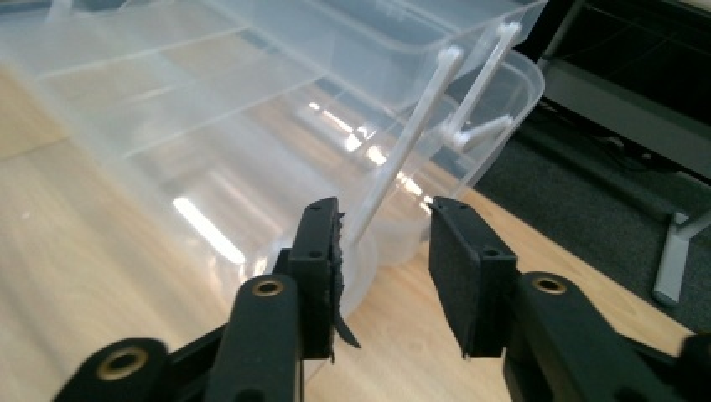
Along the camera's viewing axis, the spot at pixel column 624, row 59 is 1.36 m out.
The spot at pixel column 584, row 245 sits 1.25 m from the camera.
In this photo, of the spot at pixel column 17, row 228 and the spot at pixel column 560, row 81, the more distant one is the spot at pixel column 560, row 81.
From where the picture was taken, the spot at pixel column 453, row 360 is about 0.26 m away.
